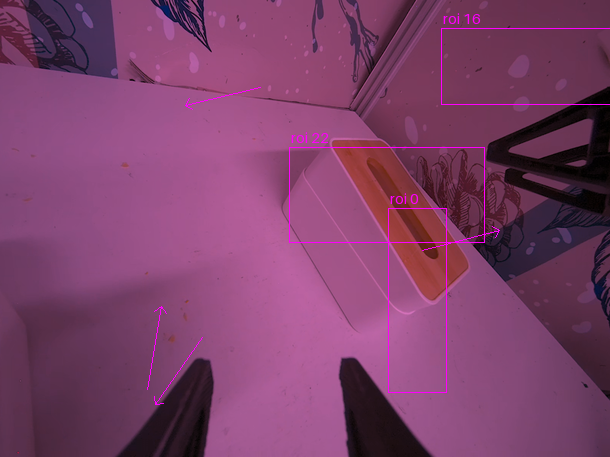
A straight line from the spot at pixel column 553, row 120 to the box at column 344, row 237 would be 7.0 inches long.
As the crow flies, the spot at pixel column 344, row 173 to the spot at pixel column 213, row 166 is 6.7 inches.
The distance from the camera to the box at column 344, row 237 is 10.5 inches.
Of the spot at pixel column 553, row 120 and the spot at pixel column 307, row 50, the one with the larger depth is the spot at pixel column 307, row 50.
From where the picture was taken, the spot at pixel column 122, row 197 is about 9.2 inches away.
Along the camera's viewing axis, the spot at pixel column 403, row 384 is 10.9 inches out.
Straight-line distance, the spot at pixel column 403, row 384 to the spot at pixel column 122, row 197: 13.1 inches.
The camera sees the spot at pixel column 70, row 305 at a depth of 6.7 inches.
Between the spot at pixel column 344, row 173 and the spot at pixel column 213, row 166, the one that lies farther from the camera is the spot at pixel column 213, row 166.
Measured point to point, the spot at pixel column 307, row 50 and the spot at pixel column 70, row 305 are 22.5 inches apart.
